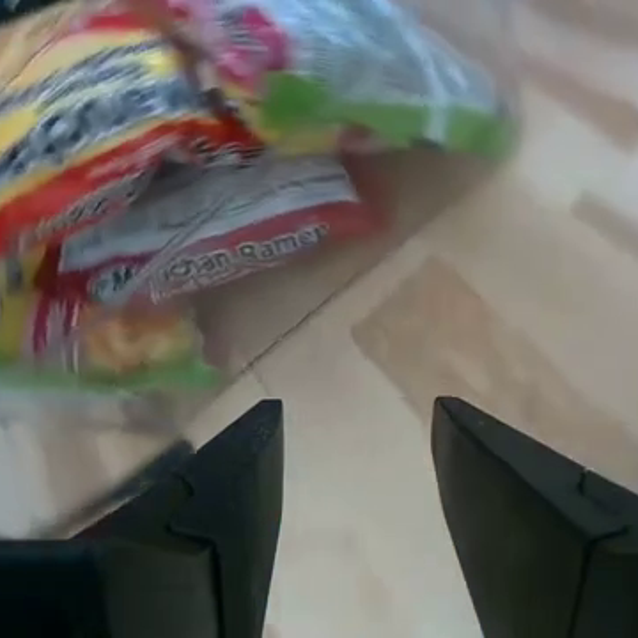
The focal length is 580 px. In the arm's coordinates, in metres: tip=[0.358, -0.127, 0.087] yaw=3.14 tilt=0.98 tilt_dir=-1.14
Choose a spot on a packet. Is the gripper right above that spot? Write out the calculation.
Packet: at (29, 133)
Where the gripper would land: (507, 510)
Gap right in the image ≈ -0.098 m
Gap up in the image ≈ 0.105 m
Image right, in the arm's axes = (cos(yaw), sin(yaw)) = (cos(3.14), sin(3.14)) = (-1.000, 0.002)
Image up, in the arm's axes = (-sin(yaw), cos(yaw)) = (-0.002, -1.000)
Move = gap right × image right + gap up × image up = -0.098 × (-1.000, 0.002) + 0.105 × (-0.002, -1.000) = (0.098, -0.105) m
Goal = tip + move = (0.358, -0.127) + (0.098, -0.105) = (0.456, -0.232) m
Distance to move = √(0.098² + (-0.105)²) = 0.144 m
Lined up (within 0.02 m)? 0.144 ≥ 0.02, so no
